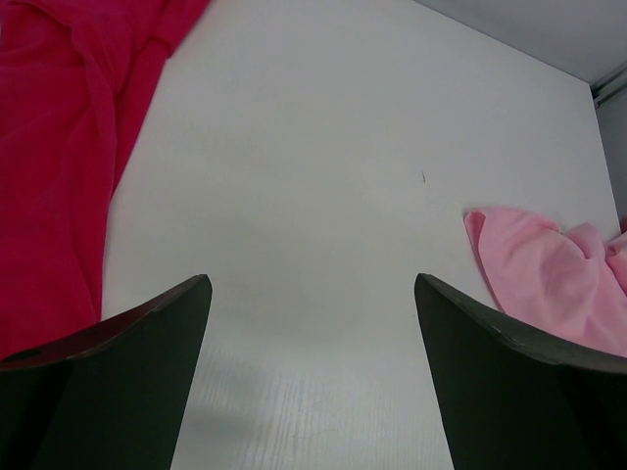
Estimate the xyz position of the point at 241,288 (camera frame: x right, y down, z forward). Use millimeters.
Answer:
(-57, 38, 299)

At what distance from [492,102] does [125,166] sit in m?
0.446

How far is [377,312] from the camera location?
330 millimetres

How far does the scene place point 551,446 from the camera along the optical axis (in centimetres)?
6.7

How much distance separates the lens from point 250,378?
27.7cm

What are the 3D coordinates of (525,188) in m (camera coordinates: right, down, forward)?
(0.253, -0.062, 0.455)

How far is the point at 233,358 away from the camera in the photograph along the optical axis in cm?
27.8

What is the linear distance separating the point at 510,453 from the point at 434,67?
19.47 inches

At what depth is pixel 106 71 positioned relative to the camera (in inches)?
11.99

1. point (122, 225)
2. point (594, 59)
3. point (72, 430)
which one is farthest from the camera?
point (594, 59)

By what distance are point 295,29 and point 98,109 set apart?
0.782 ft

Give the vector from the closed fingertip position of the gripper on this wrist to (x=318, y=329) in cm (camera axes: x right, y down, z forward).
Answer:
(0.5, 5.4, 15.8)

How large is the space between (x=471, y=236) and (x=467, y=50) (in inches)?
11.39

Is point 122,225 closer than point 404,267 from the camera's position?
Yes

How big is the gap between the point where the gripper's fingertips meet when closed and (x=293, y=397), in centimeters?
16.6

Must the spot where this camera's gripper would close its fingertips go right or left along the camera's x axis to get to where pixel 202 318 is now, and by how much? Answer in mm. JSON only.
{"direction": "left", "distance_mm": 40}

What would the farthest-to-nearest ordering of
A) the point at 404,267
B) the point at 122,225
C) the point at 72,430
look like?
the point at 404,267 > the point at 122,225 > the point at 72,430

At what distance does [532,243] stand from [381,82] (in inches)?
9.56

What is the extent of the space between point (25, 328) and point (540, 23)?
70.2 cm

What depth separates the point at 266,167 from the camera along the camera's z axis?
0.346 meters

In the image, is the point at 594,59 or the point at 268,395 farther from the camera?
the point at 594,59

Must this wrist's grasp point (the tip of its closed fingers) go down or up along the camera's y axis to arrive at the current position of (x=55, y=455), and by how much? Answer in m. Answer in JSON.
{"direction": "down", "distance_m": 0.020}

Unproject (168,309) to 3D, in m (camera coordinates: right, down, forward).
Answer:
(-0.042, 0.020, 0.110)

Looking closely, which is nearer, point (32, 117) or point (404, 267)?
point (32, 117)

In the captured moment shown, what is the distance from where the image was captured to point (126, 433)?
0.086 m

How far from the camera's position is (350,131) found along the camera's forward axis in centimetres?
39.5

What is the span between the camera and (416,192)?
39.6 cm
